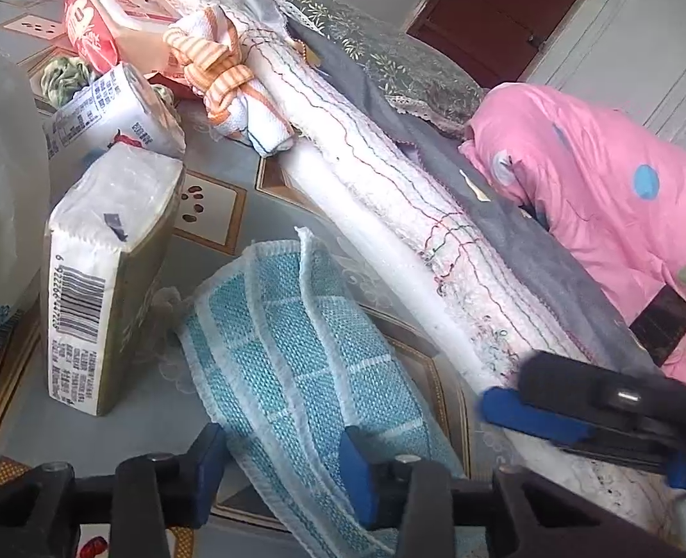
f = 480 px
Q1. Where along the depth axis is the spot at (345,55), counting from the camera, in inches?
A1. 18.6in

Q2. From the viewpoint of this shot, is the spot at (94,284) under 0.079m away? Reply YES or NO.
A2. NO

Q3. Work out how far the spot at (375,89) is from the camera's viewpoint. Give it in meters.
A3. 0.451m

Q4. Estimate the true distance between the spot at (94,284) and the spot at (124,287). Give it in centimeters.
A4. 0.8cm

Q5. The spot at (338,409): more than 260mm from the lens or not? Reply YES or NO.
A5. NO

